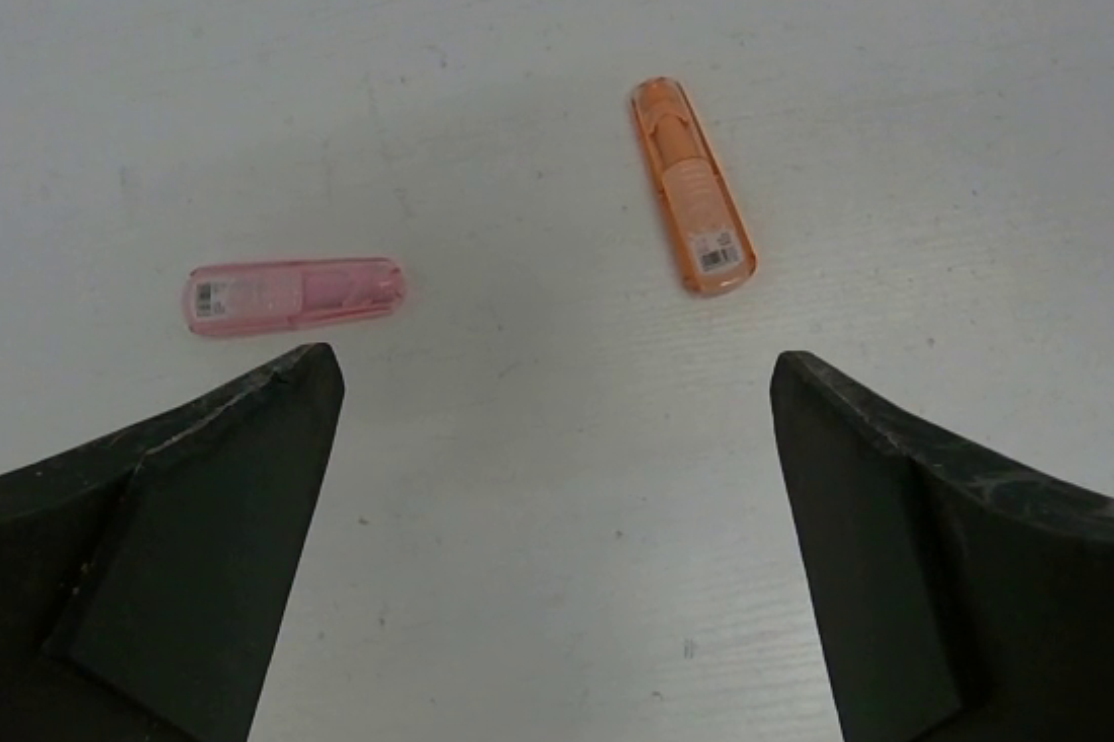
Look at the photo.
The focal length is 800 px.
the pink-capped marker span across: 2.6cm
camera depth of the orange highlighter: 28.9cm
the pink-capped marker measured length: 8.5cm
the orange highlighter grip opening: 2.4cm
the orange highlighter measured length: 8.6cm
